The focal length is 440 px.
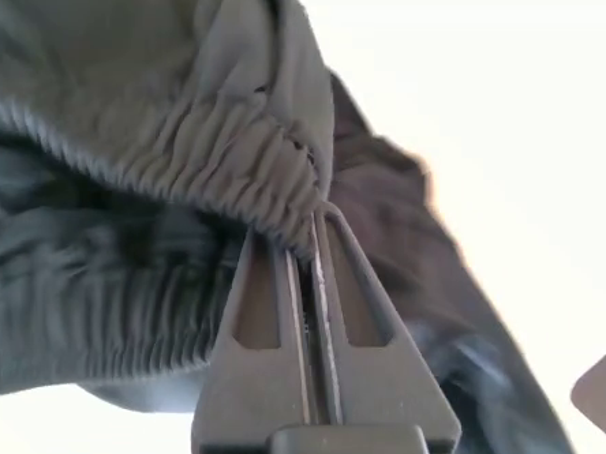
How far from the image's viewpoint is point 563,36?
0.356m

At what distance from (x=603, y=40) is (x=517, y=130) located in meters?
0.086

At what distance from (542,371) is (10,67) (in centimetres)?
32.2

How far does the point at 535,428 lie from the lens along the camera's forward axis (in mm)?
250

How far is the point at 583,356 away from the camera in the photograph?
28.4cm

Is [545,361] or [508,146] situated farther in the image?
[508,146]

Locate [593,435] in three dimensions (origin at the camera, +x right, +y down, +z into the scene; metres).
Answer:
(0.164, 0.119, 0.262)

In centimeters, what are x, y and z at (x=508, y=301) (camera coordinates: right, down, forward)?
(14.8, 5.5, 33.0)

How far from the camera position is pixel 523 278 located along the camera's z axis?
1.098 ft

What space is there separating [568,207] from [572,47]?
124 mm

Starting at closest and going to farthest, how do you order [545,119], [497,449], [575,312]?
[497,449] → [575,312] → [545,119]

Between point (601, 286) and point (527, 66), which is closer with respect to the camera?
point (601, 286)

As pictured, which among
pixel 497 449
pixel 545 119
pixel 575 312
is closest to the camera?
pixel 497 449

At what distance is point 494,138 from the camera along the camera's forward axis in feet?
1.332

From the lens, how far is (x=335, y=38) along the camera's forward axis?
47.0 centimetres

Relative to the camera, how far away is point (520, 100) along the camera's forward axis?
0.396 meters

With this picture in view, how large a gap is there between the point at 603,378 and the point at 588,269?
0.071m

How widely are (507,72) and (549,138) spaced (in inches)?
3.01

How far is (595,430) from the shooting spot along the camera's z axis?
26.3 centimetres

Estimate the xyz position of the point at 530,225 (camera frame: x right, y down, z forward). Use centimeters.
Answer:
(17.4, -0.1, 35.3)

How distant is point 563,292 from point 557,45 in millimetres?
196

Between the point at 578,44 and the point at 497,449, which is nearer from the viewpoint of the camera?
the point at 497,449

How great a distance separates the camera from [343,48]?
1.561 ft
